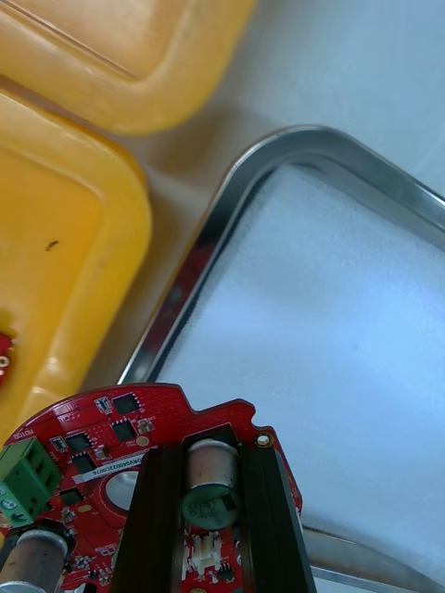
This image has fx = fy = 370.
Camera-to-point <207, 121> range, in metres?
0.170

How far off is point <57, 238> from whoever took this picture, in metres?
0.181

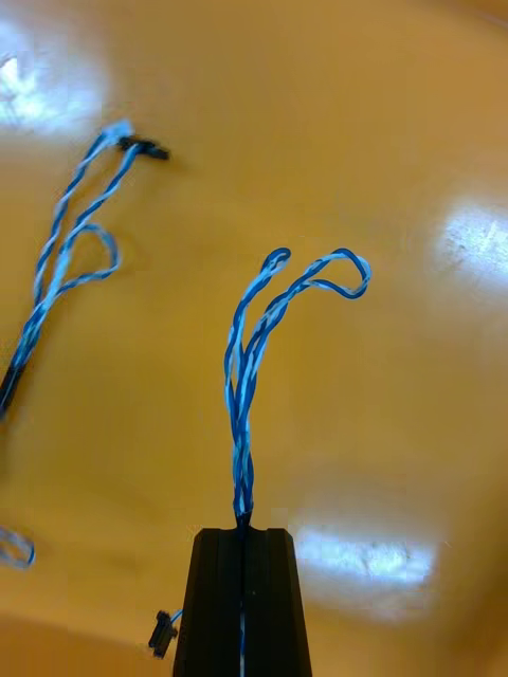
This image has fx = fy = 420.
Camera-to-point <38, 284> range, in metres?
0.137

How far off is point <203, 425> from whoever took this picture, in metres?
0.154

